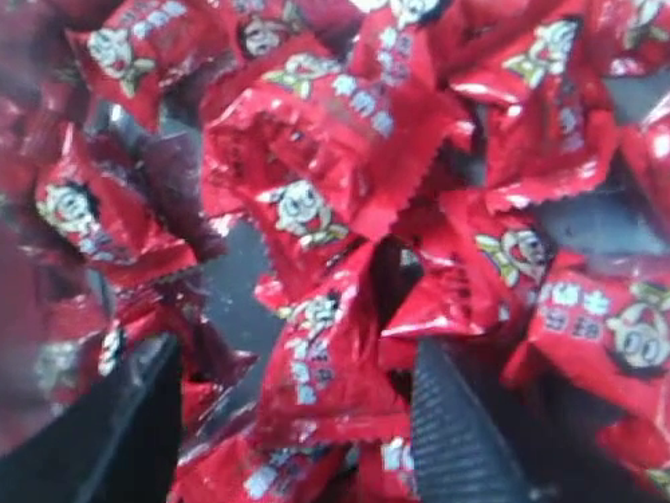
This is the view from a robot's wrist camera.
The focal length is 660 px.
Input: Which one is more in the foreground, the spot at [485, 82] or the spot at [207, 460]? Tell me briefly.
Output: The spot at [485, 82].
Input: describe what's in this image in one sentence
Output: Many small red wrapped candies with a cartoon face printed on them are scattered on a dark surface, with two dark gripper fingers at the bottom of the frame.
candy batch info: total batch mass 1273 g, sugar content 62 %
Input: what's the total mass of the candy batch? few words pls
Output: 1273 g
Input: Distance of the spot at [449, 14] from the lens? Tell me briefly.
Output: It's roughly 119 millimetres from the lens.
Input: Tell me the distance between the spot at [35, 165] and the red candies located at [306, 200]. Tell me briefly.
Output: That's roughly 71 millimetres.
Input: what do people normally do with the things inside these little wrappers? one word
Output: Eat
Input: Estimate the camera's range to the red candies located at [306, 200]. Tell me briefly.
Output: The camera is 130 millimetres from the red candies located at [306, 200].
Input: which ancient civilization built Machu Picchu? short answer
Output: The Inca
